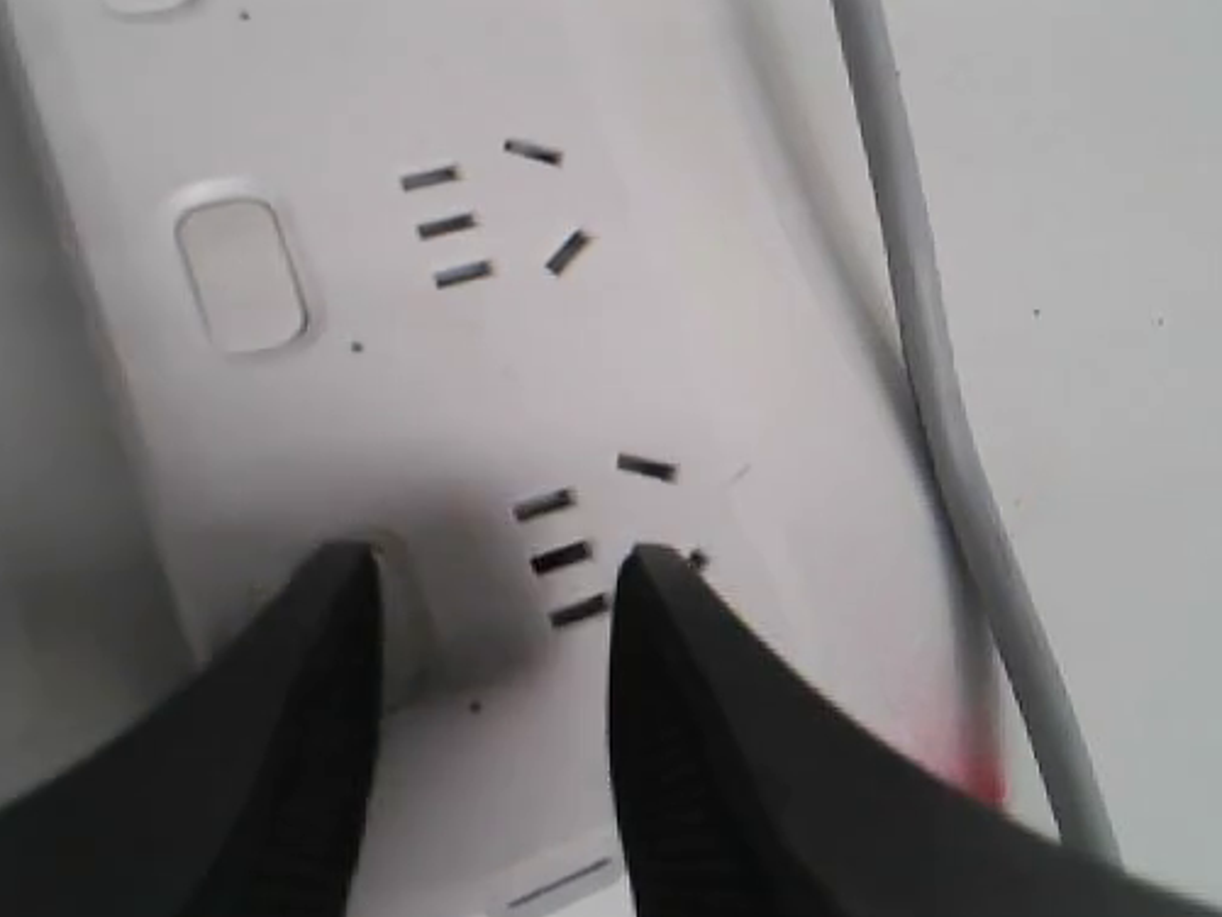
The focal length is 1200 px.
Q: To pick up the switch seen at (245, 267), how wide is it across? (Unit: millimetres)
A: 12mm.
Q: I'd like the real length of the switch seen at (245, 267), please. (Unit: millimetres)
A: 19mm.
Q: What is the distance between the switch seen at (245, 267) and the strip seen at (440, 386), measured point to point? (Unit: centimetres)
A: 3cm.
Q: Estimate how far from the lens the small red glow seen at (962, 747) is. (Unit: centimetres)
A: 19cm.
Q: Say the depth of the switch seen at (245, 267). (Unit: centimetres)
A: 14cm.
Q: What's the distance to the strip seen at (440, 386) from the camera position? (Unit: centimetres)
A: 14cm.
